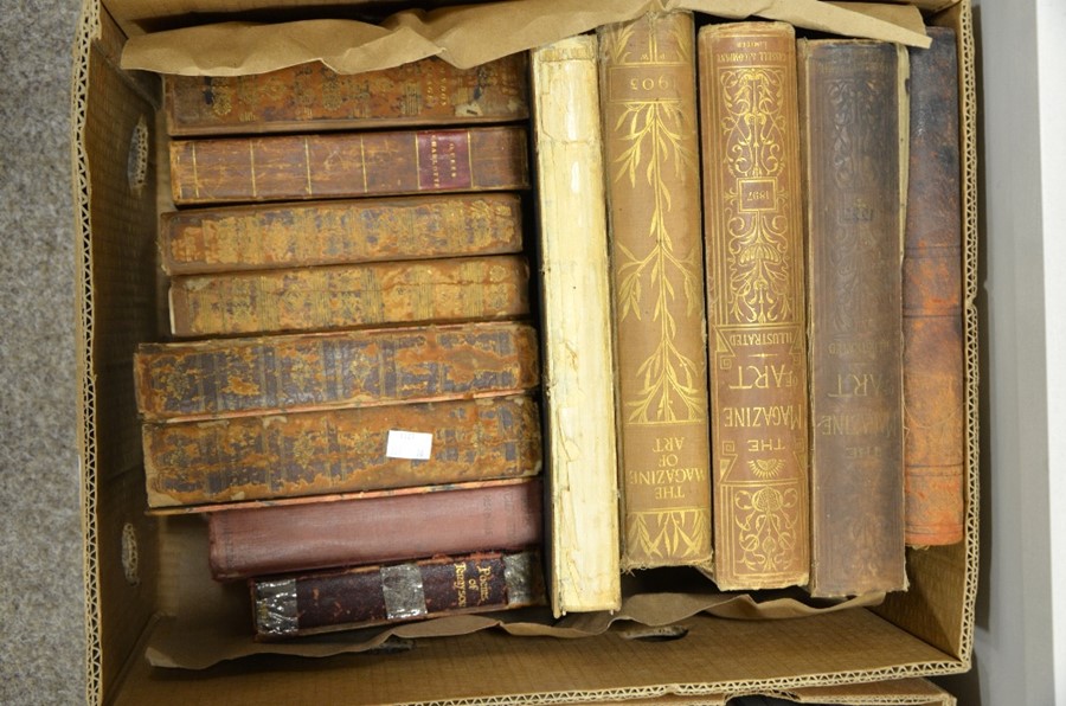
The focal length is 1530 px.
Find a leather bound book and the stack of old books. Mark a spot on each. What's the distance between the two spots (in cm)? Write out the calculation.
Leather bound book: at (578, 328), depth ≈ 87.0 cm
Stack of old books: at (353, 344), depth ≈ 89.4 cm
Gap in the image plane ≈ 13.1 cm
Depth gap = 89.4 − 87.0 = 2.4 cm
Distance = √(gap in the image plane² + depth gap²) = √(13.1² + 2.4²) = 13.3 cm
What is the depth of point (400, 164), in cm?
89.9
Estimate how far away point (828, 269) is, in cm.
87.5
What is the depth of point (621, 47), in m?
0.863
